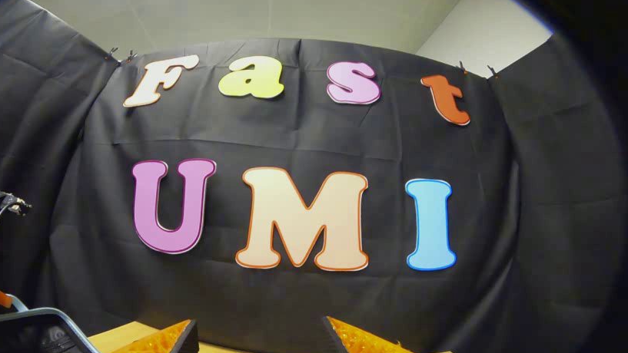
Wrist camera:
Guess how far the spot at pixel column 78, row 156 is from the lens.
64.9 centimeters

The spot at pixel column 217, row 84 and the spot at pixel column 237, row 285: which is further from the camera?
the spot at pixel column 217, row 84

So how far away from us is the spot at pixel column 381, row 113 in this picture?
84.1 centimeters

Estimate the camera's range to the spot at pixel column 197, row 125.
73.7 centimeters

